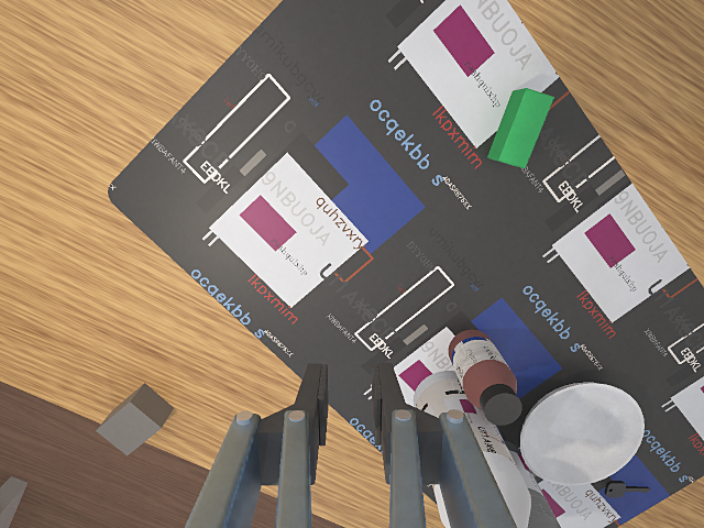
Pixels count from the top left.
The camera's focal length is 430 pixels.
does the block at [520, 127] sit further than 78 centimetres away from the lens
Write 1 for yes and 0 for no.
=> 0
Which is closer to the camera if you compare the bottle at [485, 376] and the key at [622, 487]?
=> That's the bottle.
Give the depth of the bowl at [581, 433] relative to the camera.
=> I'd estimate 45.9 centimetres.
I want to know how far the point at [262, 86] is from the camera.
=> I'd estimate 35.4 centimetres.
